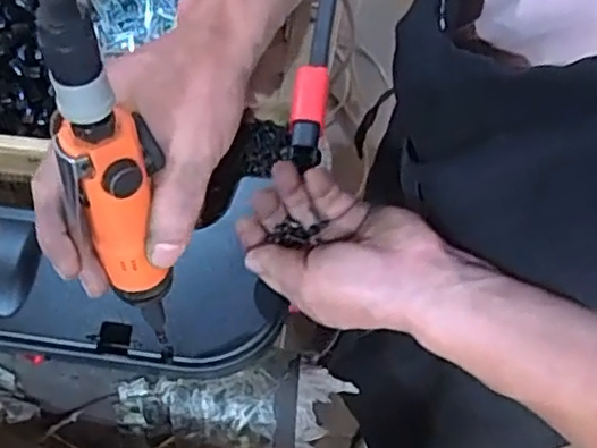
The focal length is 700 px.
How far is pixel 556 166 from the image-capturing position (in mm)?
352

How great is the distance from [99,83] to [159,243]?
102 mm

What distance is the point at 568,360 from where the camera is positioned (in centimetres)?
41.7

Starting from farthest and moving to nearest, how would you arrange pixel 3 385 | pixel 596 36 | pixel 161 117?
1. pixel 3 385
2. pixel 161 117
3. pixel 596 36

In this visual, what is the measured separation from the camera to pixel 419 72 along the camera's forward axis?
44.3 cm

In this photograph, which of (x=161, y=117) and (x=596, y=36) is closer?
(x=596, y=36)

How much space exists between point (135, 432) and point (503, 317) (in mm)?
313

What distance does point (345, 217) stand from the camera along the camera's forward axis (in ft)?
1.662

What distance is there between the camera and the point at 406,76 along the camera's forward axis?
461 millimetres

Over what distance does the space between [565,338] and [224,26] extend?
10.31 inches

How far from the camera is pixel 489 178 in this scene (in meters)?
0.410

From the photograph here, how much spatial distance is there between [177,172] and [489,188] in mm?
178

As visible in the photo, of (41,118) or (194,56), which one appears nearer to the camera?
(194,56)

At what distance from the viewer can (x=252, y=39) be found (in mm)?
393

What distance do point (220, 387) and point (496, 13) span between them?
0.334 metres

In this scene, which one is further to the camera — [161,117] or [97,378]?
[97,378]

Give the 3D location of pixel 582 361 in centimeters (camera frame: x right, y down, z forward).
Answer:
(16.2, 8.0, 41.5)

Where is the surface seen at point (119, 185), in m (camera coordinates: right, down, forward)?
(-0.087, -0.018, 0.340)

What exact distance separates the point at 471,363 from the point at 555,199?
12.1 centimetres

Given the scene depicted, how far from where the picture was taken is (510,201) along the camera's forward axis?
0.406 m

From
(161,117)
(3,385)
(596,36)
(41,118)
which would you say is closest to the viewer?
(596,36)

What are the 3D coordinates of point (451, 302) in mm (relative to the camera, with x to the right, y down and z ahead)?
(92, 49, 438)

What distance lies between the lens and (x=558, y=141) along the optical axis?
343mm
